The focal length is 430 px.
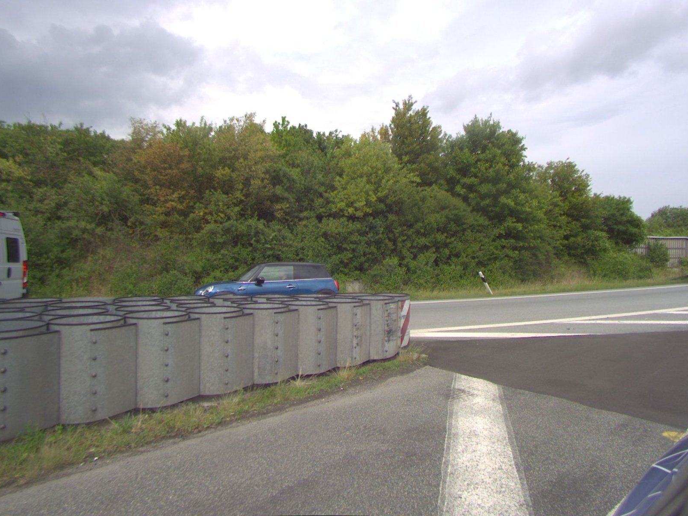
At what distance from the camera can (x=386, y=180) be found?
20.5 meters

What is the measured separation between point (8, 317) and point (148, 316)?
1204 millimetres

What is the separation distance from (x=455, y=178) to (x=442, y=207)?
12.5 ft

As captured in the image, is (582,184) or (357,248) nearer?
(357,248)

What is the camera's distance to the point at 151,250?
18621 millimetres

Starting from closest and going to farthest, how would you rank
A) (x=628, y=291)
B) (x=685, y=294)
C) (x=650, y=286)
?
(x=685, y=294) < (x=628, y=291) < (x=650, y=286)

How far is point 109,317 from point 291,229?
16.1 meters

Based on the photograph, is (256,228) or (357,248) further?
(357,248)

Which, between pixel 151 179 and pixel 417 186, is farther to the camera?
pixel 417 186

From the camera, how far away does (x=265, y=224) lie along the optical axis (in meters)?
20.1

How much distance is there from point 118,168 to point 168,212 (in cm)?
321

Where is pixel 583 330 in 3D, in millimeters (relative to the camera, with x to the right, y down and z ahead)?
(4677, 1369, 8608)

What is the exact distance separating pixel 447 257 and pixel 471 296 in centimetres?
566

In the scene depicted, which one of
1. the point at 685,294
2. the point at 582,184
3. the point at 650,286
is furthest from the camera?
the point at 582,184

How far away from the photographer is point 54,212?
18028mm

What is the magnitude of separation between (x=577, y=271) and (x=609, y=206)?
267 inches

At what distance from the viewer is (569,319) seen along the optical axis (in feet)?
33.5

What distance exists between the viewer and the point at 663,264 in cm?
3534

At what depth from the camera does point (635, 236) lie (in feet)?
105

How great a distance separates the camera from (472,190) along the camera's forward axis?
23.9 m

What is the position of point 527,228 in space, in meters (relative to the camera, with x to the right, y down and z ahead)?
(10.60, -1.63, 25.21)

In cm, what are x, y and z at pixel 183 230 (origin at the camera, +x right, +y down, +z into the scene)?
(-728, -119, 1904)

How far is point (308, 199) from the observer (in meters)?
21.5
